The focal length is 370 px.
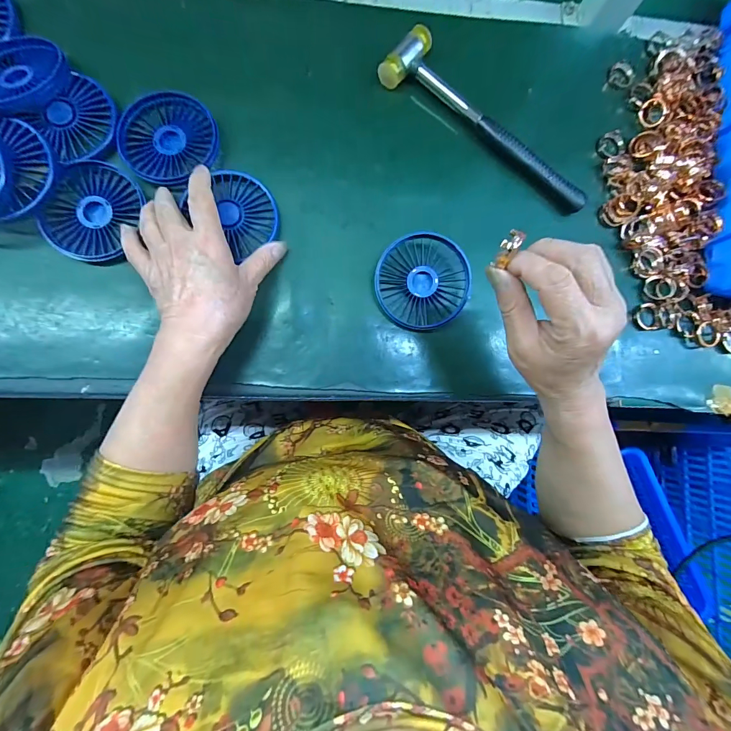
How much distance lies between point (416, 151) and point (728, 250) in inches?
12.36

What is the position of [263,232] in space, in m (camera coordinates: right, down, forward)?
(-0.094, -0.123, 0.339)

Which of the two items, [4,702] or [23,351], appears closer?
[4,702]

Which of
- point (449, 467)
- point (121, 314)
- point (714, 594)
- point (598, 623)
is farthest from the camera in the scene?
point (714, 594)

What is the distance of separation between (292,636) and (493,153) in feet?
1.365

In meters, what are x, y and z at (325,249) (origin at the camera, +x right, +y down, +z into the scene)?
(-0.039, -0.112, 0.355)

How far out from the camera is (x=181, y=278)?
279 mm

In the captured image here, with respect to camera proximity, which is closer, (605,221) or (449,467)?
(449,467)

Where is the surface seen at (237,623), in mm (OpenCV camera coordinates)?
(-63, 126, 180)

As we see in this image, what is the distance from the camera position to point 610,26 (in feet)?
1.253

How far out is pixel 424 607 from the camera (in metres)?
0.182

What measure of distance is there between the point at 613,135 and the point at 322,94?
0.984 feet

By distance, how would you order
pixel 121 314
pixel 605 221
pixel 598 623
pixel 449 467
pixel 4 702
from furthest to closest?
pixel 605 221, pixel 121 314, pixel 449 467, pixel 598 623, pixel 4 702

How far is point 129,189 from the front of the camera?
33.5 centimetres

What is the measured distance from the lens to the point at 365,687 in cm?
15.1

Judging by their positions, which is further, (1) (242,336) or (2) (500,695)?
(1) (242,336)

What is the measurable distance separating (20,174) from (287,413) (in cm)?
38.1

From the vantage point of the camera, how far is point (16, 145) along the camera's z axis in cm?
30.7

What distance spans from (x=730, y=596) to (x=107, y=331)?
1.230 metres

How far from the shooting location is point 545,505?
349mm

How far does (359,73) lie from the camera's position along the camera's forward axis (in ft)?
1.209

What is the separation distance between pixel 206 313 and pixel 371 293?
0.499 feet

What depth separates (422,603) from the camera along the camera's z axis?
0.183 metres
